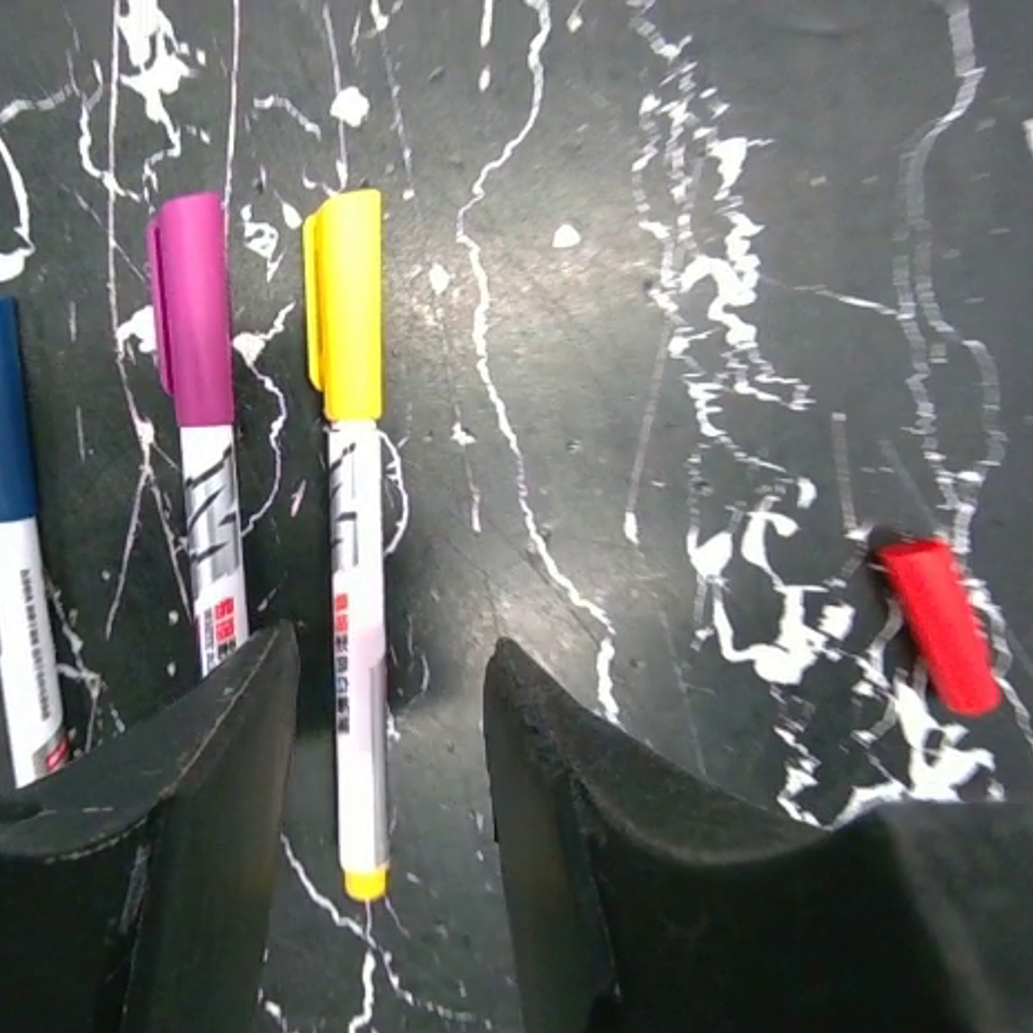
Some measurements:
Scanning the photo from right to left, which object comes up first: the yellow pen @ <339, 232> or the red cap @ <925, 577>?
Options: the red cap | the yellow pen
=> the red cap
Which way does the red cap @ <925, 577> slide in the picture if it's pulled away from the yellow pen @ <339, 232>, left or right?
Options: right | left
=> right
